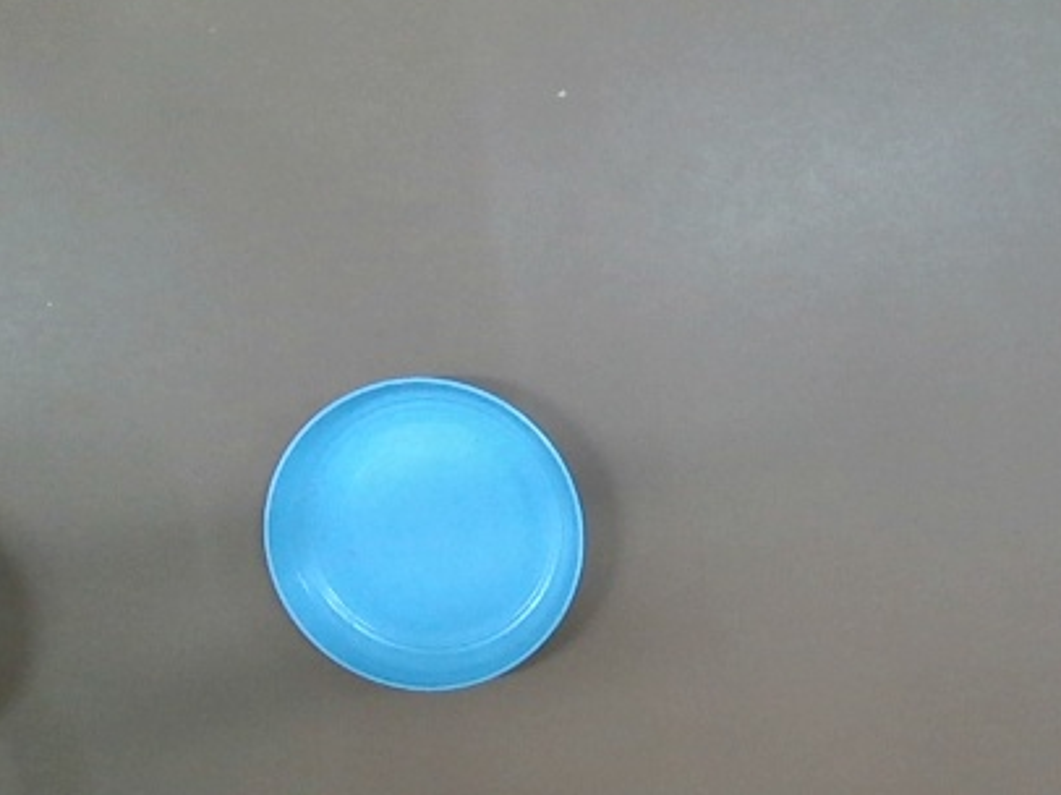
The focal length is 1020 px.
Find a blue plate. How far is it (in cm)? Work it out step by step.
Pixel: (424, 526)
Endpoints: (265, 534), (581, 534)
Span in the image = 581 − 265 = 316 px
Physical span ≈ 19.6 cm
Depth = focal length × physical span ÷ span in the image = 1020 × 19.6 ÷ 316 = 63.3 cm
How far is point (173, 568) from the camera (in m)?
0.66
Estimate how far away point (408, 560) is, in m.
0.64
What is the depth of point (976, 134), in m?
0.62
